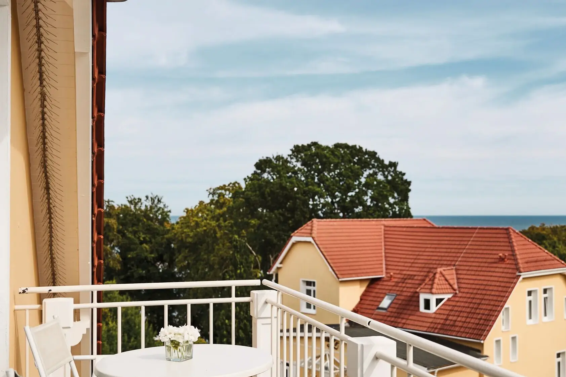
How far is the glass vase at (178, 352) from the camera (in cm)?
280.7
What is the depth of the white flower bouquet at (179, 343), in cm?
280.5
